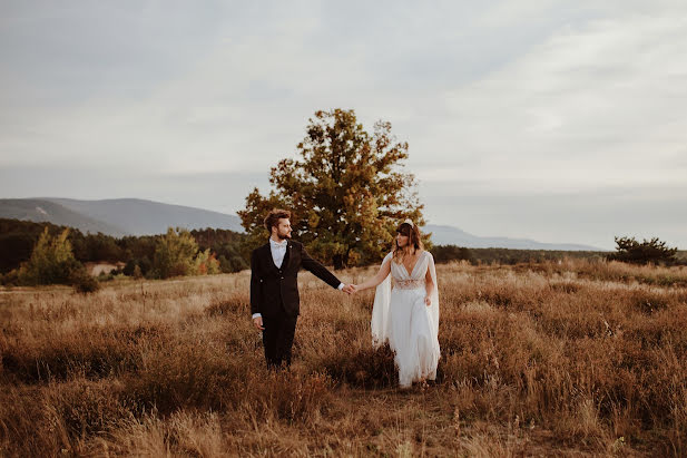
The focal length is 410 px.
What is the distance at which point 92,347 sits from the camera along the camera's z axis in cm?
704

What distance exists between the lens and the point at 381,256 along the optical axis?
2247 cm

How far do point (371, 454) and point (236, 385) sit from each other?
213 centimetres

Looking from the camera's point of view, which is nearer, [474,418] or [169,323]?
[474,418]

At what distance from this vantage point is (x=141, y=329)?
851 cm

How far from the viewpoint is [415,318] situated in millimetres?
5652

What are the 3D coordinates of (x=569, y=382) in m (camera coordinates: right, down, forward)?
(2.58, 1.76, 4.71)

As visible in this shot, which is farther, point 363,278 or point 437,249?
point 437,249

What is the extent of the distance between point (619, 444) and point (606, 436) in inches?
4.3

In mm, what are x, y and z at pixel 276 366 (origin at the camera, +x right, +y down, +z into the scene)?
(-891, 1827, 5496)

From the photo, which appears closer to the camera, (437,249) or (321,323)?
(321,323)

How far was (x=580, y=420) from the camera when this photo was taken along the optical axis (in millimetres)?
4094

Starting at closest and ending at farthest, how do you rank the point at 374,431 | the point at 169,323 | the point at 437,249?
the point at 374,431 → the point at 169,323 → the point at 437,249

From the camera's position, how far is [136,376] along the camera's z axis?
552 centimetres

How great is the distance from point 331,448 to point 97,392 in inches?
117

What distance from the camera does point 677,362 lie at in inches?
205

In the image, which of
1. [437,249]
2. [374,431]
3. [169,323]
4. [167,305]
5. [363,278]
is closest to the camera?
[374,431]

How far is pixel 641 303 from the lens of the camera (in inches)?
376

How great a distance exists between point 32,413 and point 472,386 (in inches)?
207

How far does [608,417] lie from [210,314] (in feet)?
28.6

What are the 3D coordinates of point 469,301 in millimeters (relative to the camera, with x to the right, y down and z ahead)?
(3058, 1759, 10016)

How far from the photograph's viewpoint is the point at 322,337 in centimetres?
722

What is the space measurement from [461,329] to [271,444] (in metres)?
4.21
